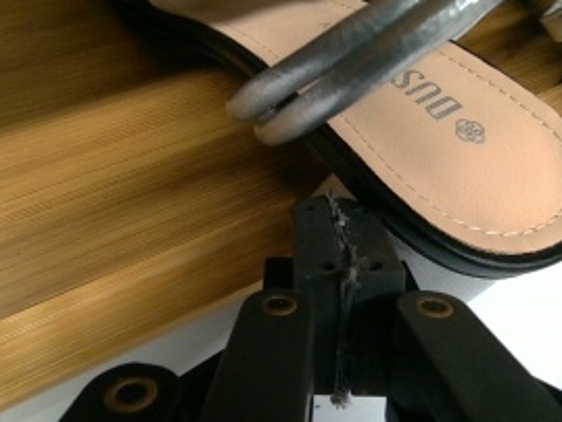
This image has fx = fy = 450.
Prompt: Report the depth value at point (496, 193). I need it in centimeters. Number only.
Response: 10

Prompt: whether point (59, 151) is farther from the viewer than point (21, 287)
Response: Yes.

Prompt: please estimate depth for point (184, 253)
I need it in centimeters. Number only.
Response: 13

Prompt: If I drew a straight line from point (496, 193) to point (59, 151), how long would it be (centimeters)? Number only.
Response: 13

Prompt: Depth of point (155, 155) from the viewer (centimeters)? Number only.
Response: 15

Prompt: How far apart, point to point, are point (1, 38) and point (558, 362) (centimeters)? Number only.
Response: 22

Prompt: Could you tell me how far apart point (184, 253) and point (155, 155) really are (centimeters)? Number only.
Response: 4

